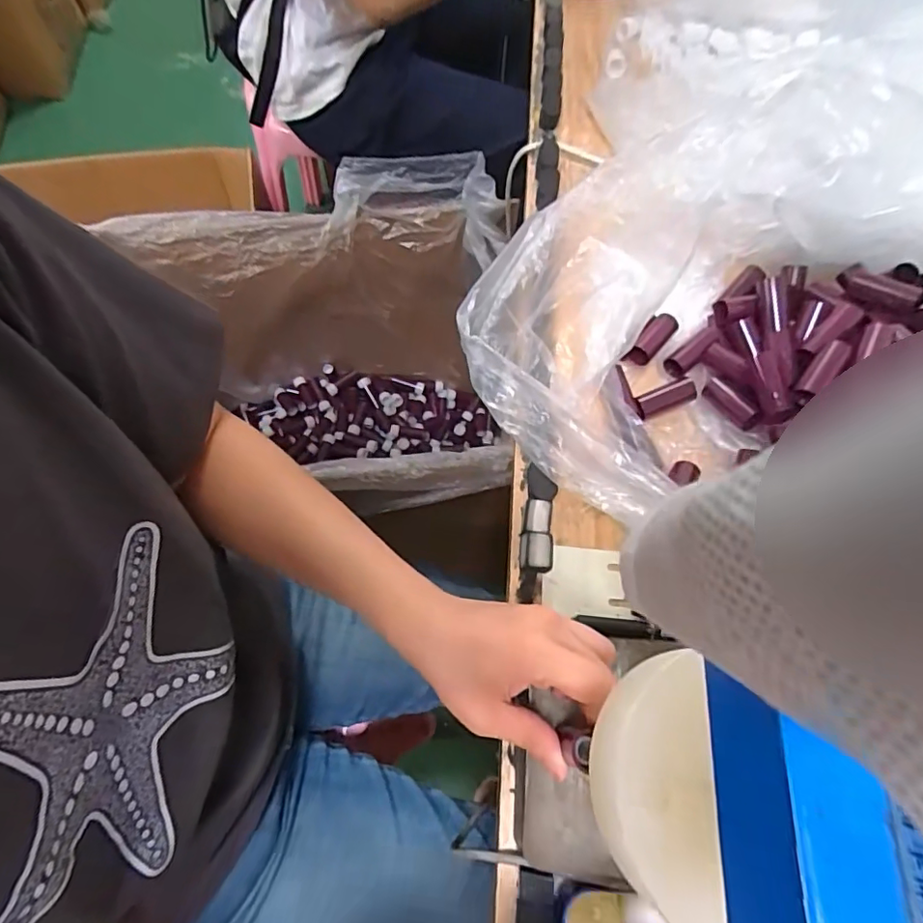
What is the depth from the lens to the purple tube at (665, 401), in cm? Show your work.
Opposite edges: (636, 410), (695, 385)
Real size across the view ~ 5.1 cm
Size in pixels = sqrt((695 - 636)**2 + (410 - 385)**2) = 64 px
Focal length ~ 540 px
Depth = focal length * real size / size in pixels = 540 * 5.1 / 64 = 43.0 cm
